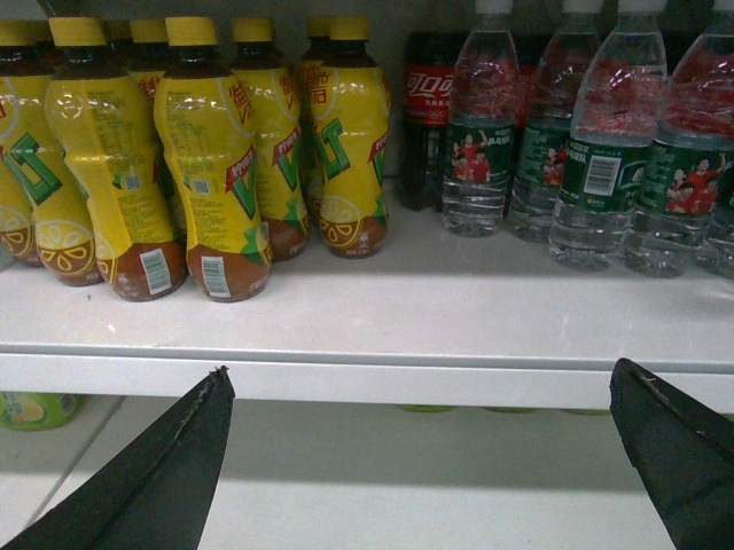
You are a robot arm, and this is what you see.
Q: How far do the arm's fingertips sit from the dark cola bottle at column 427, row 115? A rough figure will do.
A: 432 mm
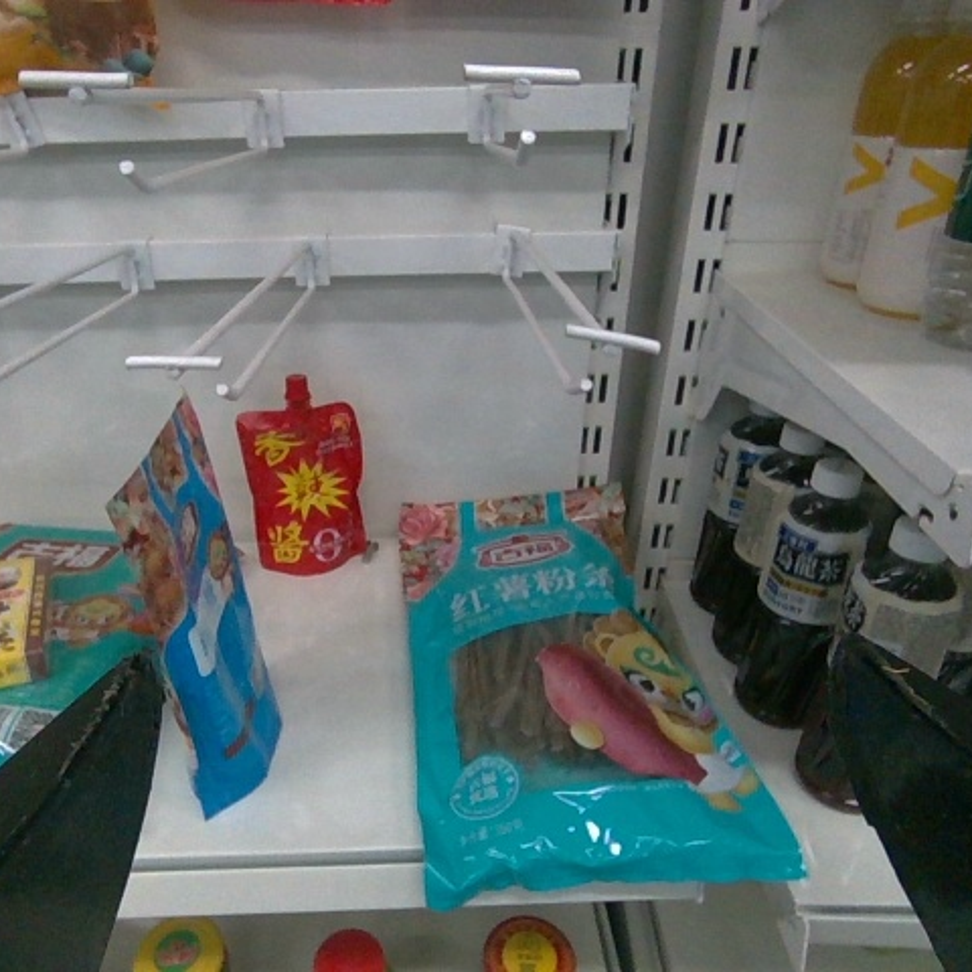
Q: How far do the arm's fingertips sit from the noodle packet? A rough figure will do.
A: 430 mm
